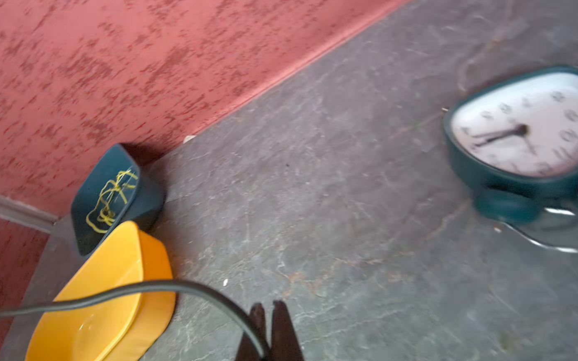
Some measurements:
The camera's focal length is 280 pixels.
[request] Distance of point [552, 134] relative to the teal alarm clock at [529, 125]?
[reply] 12 mm
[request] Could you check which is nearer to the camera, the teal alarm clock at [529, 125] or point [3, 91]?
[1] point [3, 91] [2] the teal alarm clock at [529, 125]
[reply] [2]
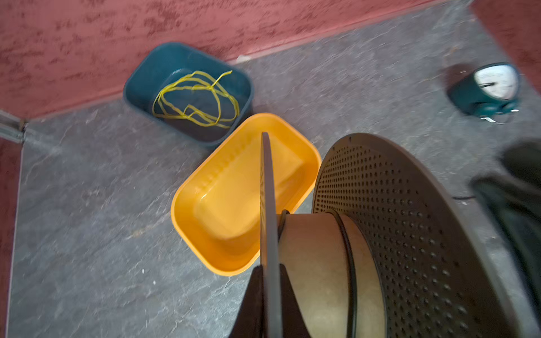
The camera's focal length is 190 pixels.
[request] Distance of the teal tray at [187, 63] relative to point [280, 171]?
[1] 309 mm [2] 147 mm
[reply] [1]
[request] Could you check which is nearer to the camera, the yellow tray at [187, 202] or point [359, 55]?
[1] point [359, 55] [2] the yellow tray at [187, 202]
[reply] [2]
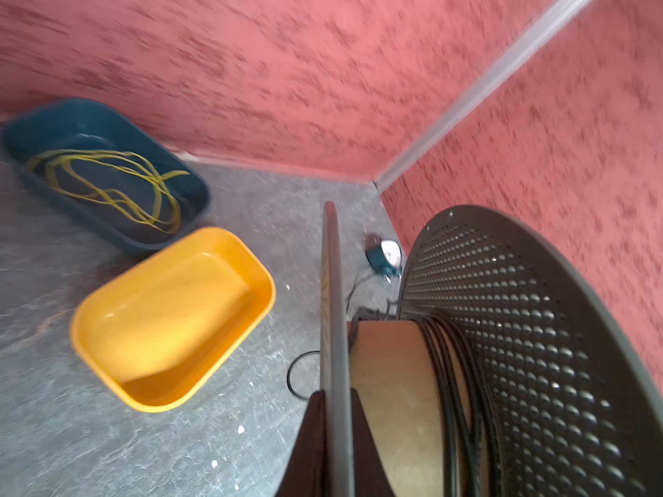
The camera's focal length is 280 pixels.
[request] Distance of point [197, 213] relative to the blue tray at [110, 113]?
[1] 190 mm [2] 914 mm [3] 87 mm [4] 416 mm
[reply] [1]
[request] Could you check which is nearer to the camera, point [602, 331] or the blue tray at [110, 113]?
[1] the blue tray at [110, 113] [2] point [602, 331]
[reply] [2]
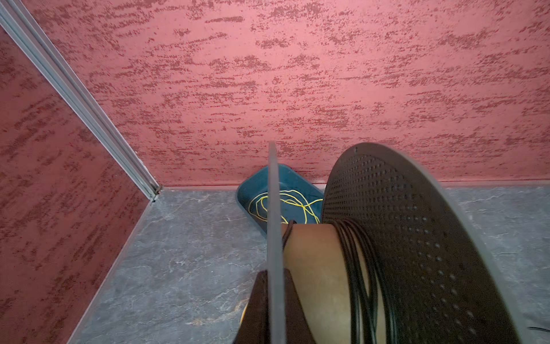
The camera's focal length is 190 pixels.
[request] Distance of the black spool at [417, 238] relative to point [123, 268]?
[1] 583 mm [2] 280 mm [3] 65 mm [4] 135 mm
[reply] [1]
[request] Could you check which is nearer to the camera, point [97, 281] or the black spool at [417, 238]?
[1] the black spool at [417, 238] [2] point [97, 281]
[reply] [1]
